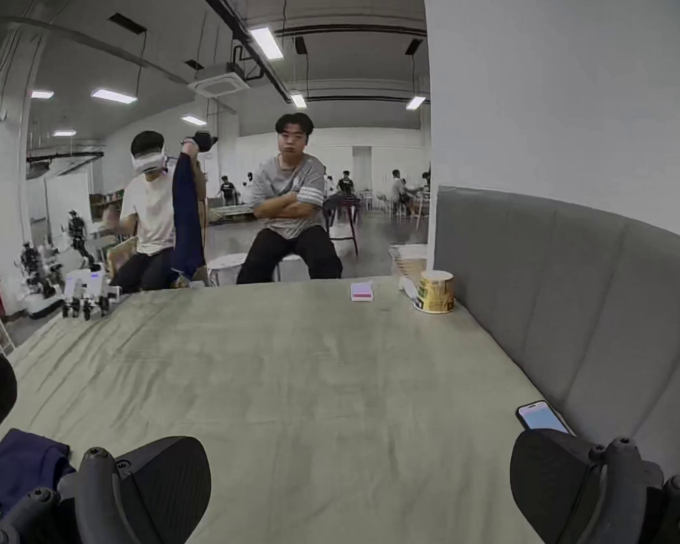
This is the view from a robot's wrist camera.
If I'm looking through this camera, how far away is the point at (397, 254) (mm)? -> 3212 millimeters.
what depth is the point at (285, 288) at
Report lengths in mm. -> 1040 millimeters.
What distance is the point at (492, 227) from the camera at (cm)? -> 62.0 centimeters.
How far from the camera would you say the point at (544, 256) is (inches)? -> 16.8 inches.
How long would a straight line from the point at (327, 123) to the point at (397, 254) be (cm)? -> 602.2 centimeters.
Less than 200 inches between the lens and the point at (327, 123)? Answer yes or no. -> No.
